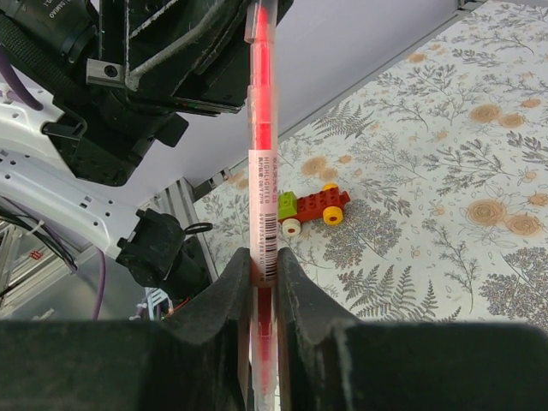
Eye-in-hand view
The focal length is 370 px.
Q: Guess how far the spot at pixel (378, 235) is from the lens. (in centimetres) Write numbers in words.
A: forty-nine centimetres
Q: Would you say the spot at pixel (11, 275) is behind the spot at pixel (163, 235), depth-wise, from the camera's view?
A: yes
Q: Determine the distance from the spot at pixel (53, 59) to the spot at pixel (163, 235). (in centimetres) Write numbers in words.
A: twenty-nine centimetres
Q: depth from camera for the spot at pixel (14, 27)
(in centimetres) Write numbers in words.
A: twenty-two centimetres
